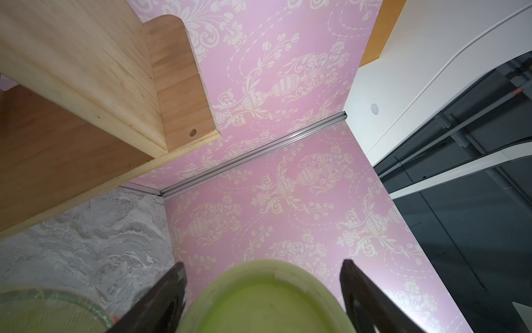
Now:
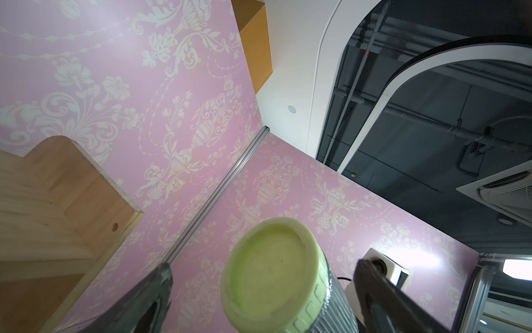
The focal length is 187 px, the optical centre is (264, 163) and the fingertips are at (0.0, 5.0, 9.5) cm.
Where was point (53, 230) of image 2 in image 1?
[146, 104]
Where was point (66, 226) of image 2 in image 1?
[155, 107]
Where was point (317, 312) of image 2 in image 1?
out of view
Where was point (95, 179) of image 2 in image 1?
[191, 77]
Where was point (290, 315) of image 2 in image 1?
out of view
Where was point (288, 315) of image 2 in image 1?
out of view
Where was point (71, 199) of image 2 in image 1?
[166, 83]
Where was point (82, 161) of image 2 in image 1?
[187, 52]
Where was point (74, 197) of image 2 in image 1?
[169, 83]
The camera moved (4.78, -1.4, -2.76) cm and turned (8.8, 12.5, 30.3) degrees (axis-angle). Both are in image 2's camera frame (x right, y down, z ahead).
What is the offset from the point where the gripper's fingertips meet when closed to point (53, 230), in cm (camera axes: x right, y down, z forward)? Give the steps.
Same point in image 1: (146, 104)
Lens distortion: small, but non-square pixels can throw off triangulation
Depth ≈ 17.4 cm
Right of the camera ≈ -19.7 cm
Down from the camera ≈ 5.8 cm
From the fingertips = (right, down, depth) - fingertips = (-19.7, 5.8, 17.4) - (0.0, 5.0, 9.5) = (-19.7, 0.8, 7.9) cm
Is that point where the fingertips would close? no
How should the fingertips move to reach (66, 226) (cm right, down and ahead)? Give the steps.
Same point in image 1: (155, 107)
Lens distortion: small, but non-square pixels can throw off triangulation
Depth ≈ 18.9 cm
Right of the camera ≈ -20.0 cm
Down from the camera ≈ 6.0 cm
From the fingertips = (right, down, depth) - fingertips = (-20.0, 6.0, 18.9) - (0.0, 5.0, 9.5) = (-20.0, 1.0, 9.4) cm
Is that point where the fingertips would close? no
